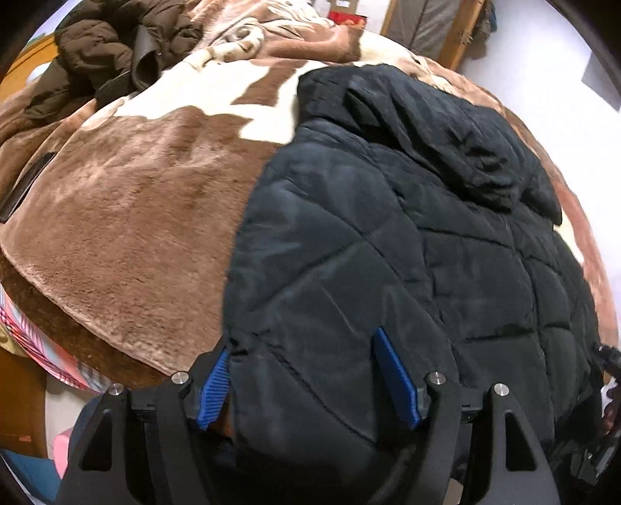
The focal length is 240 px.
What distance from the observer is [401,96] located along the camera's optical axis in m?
0.217

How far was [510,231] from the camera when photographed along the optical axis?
18.8 cm

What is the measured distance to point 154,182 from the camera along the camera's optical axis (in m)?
0.167

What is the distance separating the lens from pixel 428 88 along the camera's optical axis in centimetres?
21.6

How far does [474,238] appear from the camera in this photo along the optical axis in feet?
0.532

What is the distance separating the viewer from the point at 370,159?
7.69 inches

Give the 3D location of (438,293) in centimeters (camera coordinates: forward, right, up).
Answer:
(13.5, 8.4, -1.7)

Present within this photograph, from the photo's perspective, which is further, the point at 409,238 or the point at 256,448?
the point at 409,238

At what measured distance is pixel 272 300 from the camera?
4.40 inches

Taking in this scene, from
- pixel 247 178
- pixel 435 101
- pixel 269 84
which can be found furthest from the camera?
pixel 269 84

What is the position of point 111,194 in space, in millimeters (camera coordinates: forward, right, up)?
(156, -178, 66)

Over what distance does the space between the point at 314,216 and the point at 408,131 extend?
185mm

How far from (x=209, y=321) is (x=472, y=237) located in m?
0.201

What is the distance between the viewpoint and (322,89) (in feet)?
0.788

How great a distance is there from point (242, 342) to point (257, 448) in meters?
0.050

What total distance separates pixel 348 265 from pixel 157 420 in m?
0.112

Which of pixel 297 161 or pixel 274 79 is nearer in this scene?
pixel 297 161

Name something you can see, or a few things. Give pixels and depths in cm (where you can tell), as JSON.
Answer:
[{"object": "brown puffer coat", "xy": [97, 50]}, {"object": "black quilted puffer jacket", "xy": [407, 248], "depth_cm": 14.7}]
